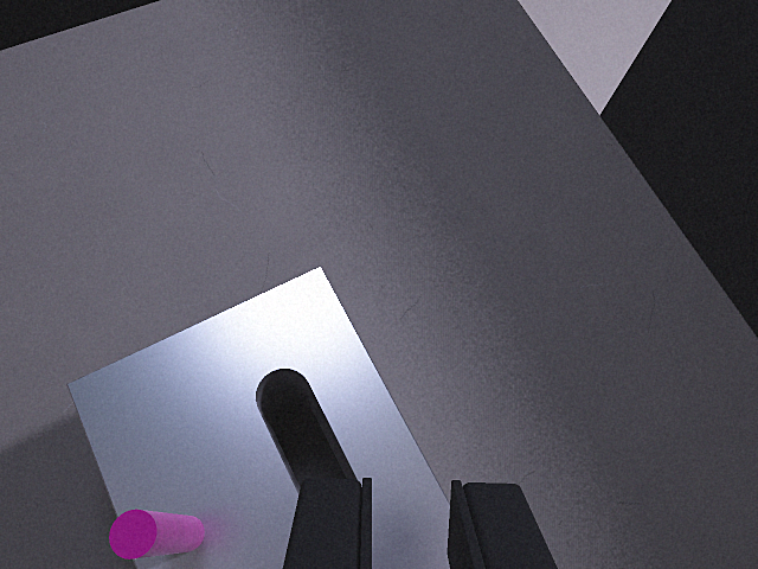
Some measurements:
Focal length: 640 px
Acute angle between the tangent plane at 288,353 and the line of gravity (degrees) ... 90
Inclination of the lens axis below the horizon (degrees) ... 69
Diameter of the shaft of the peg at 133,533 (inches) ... 0.4
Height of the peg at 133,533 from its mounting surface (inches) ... 2.1
